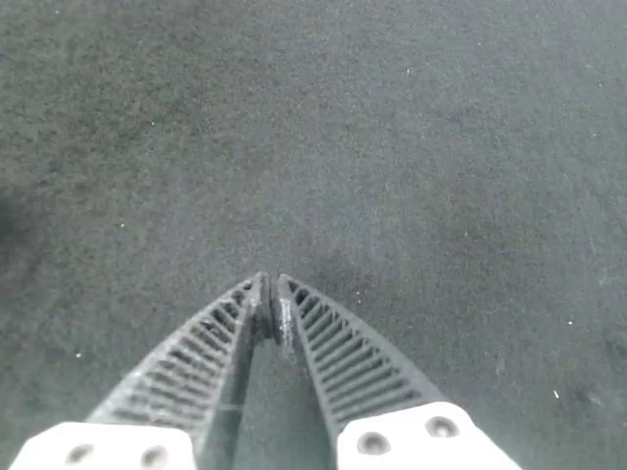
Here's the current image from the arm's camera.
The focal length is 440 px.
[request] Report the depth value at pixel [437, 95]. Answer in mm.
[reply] It's about 217 millimeters away.
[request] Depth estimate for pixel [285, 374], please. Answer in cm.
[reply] Pixel [285, 374] sits about 15 centimeters away.
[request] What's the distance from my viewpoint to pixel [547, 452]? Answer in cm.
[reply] 17 centimeters or so.
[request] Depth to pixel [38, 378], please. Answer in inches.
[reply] Depth: 6 inches.
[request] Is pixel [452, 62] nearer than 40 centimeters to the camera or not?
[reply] yes
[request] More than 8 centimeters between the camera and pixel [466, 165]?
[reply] yes
